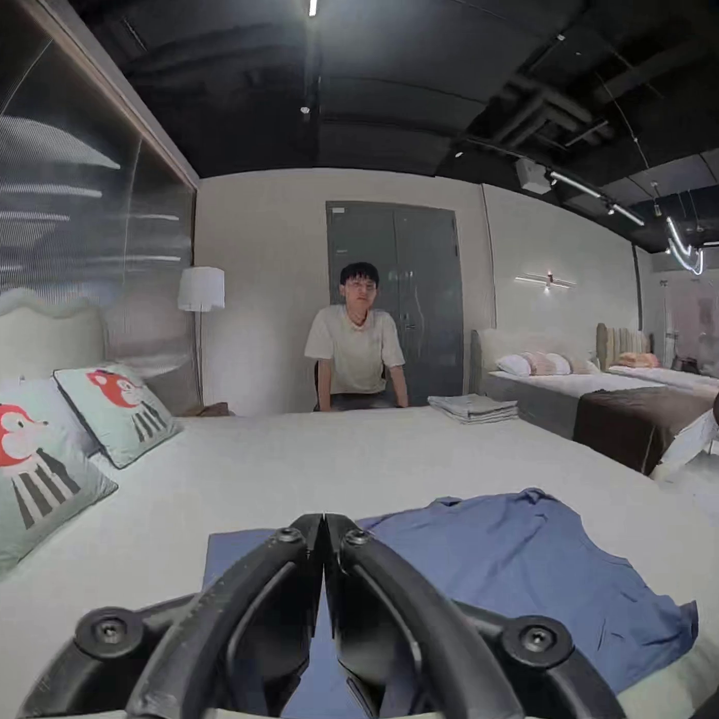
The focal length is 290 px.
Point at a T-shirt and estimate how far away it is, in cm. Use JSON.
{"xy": [355, 352], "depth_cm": 148.0}
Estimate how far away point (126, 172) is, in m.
1.235
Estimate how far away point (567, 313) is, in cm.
293.7
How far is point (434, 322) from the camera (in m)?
2.876
